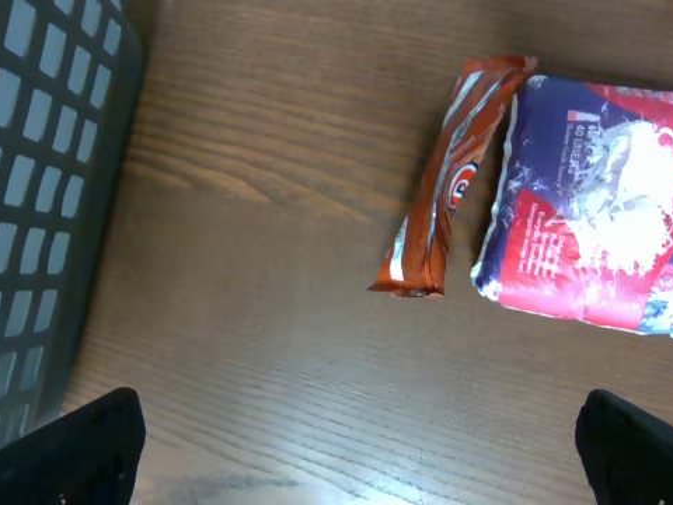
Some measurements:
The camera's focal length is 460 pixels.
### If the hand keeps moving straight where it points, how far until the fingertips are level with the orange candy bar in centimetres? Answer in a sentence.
Looking down the gripper's axis, the fingertips are behind the orange candy bar by 21.1cm.

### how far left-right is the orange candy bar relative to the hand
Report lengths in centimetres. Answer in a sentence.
The left/right gap between the gripper fingers and the orange candy bar measures 6.0cm to the right.

